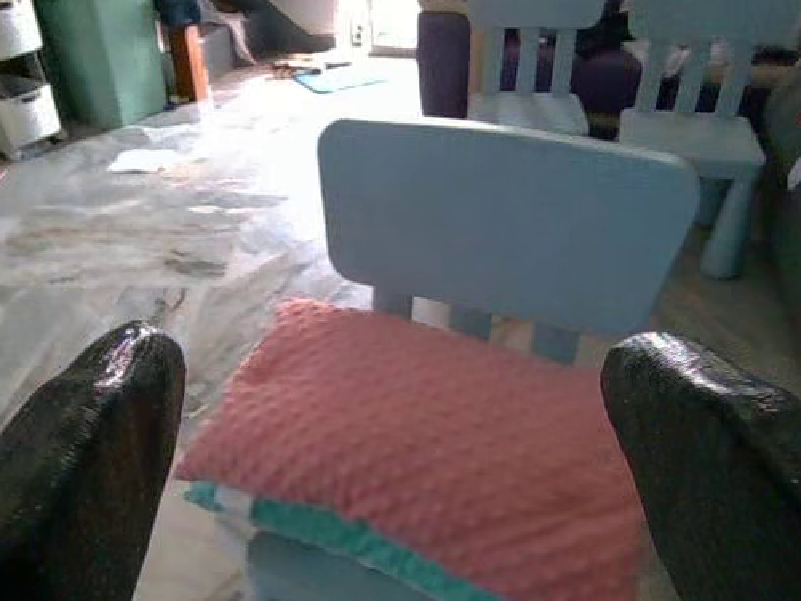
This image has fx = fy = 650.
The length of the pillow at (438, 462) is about 412 millimeters.
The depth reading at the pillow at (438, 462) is 545 millimeters.
